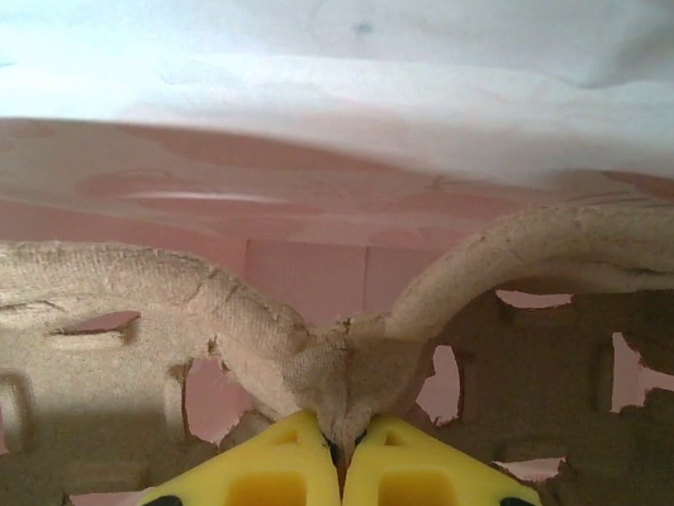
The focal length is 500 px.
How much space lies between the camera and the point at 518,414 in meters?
0.108

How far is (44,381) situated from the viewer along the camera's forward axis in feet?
0.325

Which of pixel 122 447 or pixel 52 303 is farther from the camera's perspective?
pixel 122 447

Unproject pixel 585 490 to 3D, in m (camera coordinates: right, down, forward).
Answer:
(0.057, 0.054, 0.112)

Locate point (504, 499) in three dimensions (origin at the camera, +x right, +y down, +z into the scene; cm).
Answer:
(2.1, 3.1, 6.2)

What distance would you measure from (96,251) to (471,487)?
6.2cm

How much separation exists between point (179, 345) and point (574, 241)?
7.4 centimetres

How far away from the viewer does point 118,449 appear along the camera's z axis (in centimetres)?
10.5

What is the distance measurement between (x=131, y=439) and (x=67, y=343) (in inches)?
0.99

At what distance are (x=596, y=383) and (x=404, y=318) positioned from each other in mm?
56

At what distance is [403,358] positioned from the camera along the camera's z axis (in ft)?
0.278

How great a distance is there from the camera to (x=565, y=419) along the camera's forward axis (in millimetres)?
108

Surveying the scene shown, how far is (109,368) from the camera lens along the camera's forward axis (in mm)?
99

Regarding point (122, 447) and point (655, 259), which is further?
point (122, 447)

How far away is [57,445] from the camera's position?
104 millimetres

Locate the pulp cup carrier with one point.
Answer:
(126, 299)

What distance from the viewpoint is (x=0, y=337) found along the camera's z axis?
0.313 ft
